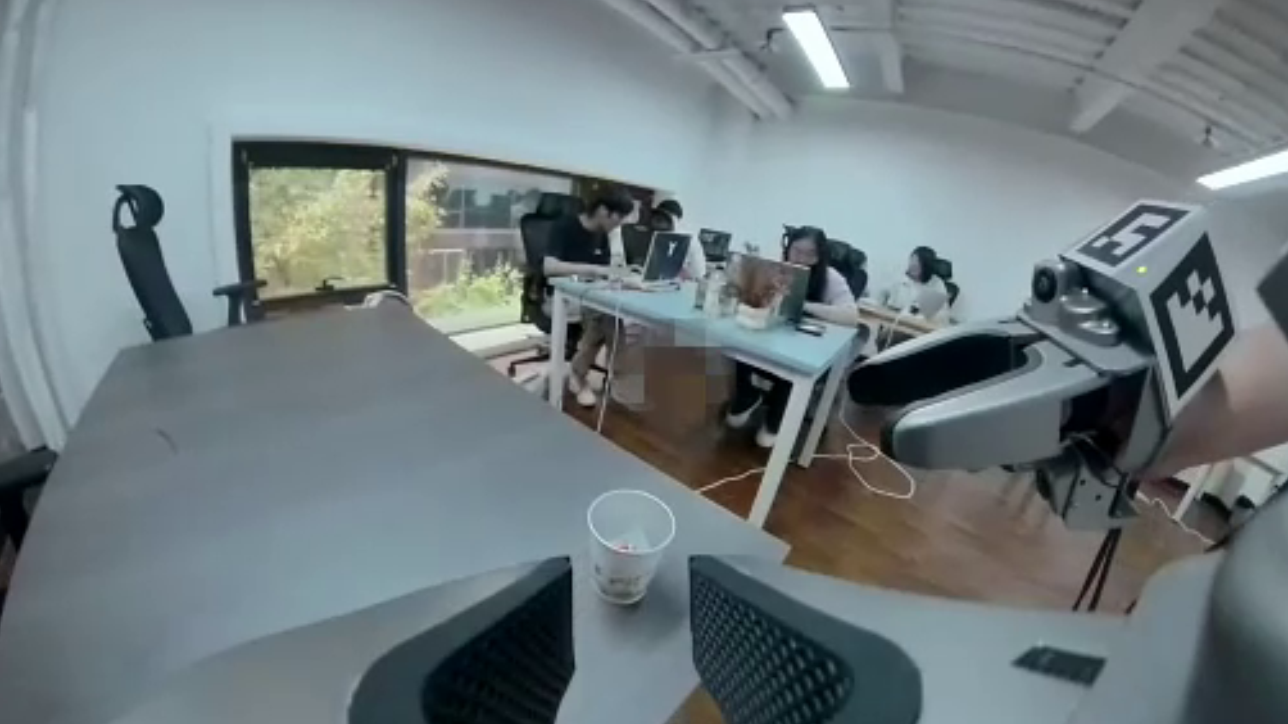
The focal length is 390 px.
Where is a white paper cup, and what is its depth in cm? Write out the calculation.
Position in the image: (629, 527)
Edge pixels: (631, 491), (631, 604)
Size in the image = 604 - 491 = 113 px
Actual size ~ 10.1 cm
Depth = focal length * actual size / size in the image = 390 * 10.1 / 113 = 34.9 cm
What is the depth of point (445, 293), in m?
2.463
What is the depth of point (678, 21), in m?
2.091
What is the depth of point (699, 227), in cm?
450.6
